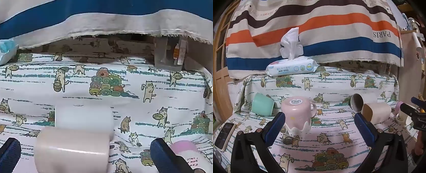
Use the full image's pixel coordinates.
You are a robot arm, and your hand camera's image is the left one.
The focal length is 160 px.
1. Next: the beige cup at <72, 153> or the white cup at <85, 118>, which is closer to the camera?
The beige cup, I think.
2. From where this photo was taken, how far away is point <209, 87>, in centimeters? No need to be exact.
It's 36 cm away.
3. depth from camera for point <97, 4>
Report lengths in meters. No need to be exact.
Its depth is about 0.29 m.
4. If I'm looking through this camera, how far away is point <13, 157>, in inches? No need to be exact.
I'd say 3 in.
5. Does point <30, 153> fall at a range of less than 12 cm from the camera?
nope
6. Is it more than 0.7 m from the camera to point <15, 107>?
nope
